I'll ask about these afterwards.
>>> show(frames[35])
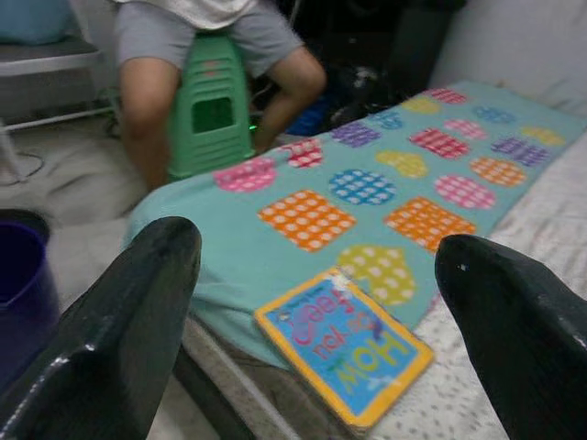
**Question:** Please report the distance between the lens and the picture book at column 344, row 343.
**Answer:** About 469 millimetres.

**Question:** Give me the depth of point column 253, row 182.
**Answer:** About 726 millimetres.

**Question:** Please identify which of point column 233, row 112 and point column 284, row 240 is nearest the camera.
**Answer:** Point column 284, row 240.

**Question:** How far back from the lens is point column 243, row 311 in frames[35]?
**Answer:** About 493 millimetres.

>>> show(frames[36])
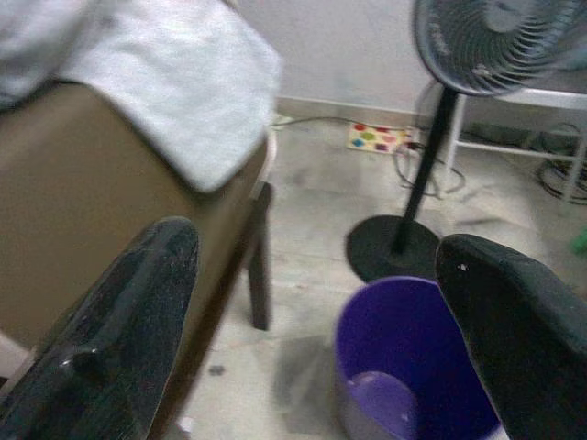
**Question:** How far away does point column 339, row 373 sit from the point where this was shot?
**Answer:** About 541 millimetres.

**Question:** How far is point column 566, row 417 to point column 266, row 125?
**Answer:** About 294 millimetres.

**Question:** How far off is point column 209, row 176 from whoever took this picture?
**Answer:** About 277 millimetres.

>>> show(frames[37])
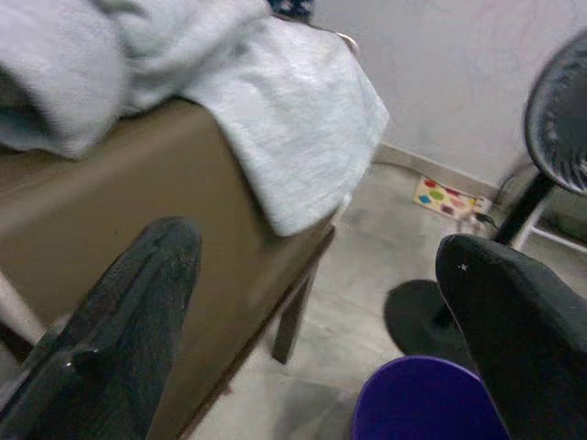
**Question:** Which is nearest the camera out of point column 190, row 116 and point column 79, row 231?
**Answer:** Point column 79, row 231.

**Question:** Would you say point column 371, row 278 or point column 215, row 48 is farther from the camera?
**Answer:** Point column 371, row 278.

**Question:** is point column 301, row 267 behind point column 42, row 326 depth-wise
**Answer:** Yes.

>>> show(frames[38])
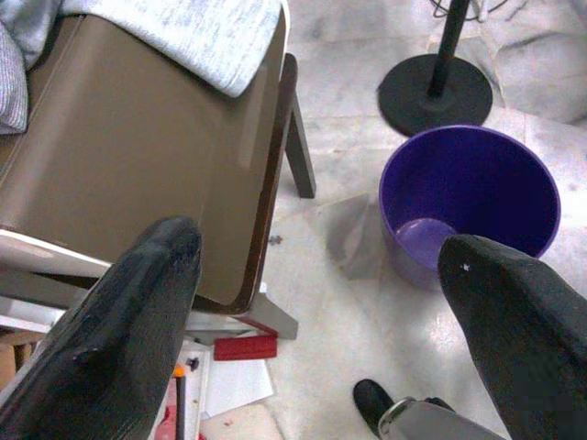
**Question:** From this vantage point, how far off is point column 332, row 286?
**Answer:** About 843 millimetres.

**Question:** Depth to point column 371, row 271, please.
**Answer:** About 845 millimetres.

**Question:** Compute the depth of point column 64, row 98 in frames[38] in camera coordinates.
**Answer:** About 194 millimetres.

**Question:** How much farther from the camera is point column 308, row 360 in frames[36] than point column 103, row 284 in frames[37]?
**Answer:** 775 millimetres.

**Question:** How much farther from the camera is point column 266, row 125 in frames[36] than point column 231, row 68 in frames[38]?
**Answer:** 53 millimetres.

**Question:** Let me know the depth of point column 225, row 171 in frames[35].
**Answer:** About 738 millimetres.

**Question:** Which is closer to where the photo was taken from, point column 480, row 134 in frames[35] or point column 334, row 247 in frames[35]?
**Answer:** Point column 334, row 247 in frames[35].

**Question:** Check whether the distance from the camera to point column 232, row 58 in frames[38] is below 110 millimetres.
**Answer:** No.

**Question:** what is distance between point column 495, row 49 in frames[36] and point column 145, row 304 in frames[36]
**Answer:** About 663 millimetres.

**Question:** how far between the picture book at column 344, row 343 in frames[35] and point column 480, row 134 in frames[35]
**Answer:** About 821 millimetres.

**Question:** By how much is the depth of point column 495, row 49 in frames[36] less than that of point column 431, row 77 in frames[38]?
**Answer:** 430 millimetres.

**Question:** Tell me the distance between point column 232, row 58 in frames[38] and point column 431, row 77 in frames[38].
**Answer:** About 878 millimetres.

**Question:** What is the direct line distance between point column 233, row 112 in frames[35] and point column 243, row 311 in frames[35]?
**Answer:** About 853 millimetres.

